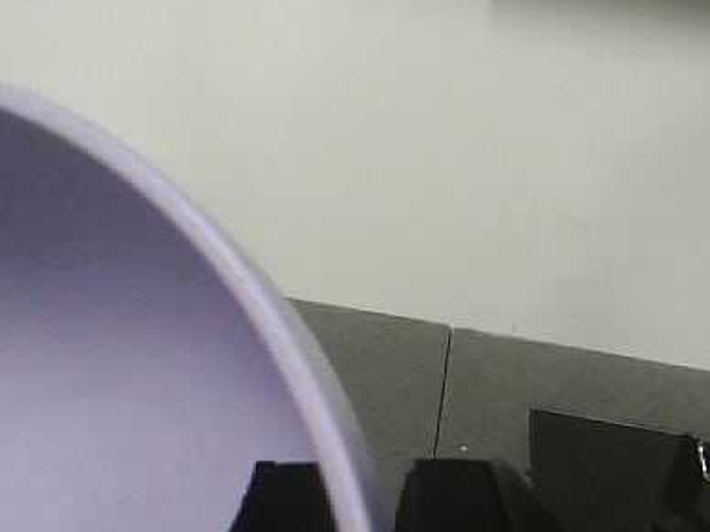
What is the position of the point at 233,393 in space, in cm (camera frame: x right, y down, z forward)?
(-1.9, 2.0, 13.9)

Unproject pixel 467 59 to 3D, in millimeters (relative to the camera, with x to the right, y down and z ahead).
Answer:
(77, -142, 626)

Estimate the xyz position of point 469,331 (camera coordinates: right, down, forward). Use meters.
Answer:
(0.089, 0.051, 0.701)

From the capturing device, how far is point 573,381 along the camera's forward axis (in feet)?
2.14

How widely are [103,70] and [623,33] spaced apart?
36.8 cm

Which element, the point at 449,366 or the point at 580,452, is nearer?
the point at 580,452

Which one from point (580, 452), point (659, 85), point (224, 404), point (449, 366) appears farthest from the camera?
point (449, 366)

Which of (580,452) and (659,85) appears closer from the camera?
(580,452)

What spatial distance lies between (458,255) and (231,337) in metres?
0.56

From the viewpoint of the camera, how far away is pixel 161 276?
0.442ft

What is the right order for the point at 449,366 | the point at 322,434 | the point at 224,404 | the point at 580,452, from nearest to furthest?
1. the point at 322,434
2. the point at 224,404
3. the point at 580,452
4. the point at 449,366

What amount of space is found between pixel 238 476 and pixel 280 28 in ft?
1.76

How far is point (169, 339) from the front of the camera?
14.1 cm

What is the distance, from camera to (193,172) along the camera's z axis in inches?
27.30

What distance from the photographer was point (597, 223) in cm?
65.7

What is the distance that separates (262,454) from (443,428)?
459 mm

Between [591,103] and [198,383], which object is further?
[591,103]

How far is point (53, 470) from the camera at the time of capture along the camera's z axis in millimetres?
153

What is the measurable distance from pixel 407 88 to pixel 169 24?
17.4cm

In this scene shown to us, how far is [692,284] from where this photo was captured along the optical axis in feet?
2.18

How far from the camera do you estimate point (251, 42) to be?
646mm

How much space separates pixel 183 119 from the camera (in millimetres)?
677

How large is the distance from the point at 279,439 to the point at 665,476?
0.47m
